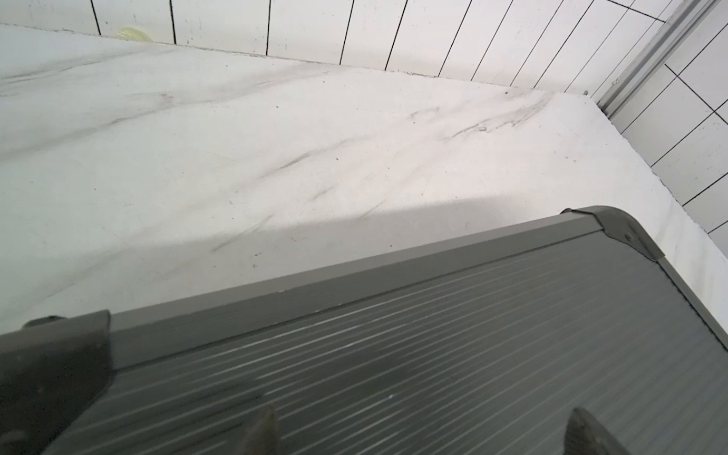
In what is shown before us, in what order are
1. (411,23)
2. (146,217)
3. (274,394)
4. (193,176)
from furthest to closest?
1. (411,23)
2. (193,176)
3. (146,217)
4. (274,394)

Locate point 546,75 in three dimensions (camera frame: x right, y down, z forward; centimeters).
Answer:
(27.7, -21.5, 50.3)

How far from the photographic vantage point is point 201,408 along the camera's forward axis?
0.325ft

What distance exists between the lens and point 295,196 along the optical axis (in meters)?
0.27

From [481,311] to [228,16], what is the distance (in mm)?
327

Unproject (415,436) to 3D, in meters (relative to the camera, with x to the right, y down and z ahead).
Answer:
(0.016, 0.057, 0.103)

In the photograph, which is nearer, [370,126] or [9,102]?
[9,102]

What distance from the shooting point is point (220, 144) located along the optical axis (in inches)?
10.94

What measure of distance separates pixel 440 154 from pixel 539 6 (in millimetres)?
241

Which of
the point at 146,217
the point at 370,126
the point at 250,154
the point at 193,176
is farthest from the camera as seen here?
the point at 370,126

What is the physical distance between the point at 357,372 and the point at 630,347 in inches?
4.94

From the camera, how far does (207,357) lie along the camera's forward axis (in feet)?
0.35

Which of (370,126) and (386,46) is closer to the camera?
(370,126)

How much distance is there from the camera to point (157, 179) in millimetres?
247

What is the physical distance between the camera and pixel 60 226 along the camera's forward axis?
21.6 centimetres

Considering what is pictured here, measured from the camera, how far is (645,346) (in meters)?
0.15

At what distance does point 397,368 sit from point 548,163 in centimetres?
37.8

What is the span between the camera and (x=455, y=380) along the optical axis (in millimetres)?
114

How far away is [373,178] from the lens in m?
0.30

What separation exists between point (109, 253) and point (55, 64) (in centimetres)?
15.6

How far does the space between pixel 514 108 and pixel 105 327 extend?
47.4 cm

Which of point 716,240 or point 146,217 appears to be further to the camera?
point 716,240

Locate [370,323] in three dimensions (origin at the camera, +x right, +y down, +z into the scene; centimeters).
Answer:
(0.3, 2.9, 11.7)
